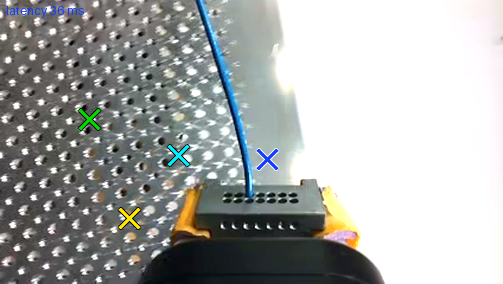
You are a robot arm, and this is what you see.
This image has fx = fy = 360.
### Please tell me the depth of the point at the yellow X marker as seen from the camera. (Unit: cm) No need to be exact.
32

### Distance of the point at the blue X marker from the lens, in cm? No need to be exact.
33

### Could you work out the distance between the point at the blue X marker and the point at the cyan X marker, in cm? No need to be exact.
8

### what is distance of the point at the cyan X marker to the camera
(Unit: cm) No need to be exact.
32

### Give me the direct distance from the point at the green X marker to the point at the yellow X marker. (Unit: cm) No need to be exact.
9

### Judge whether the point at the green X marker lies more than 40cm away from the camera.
No.

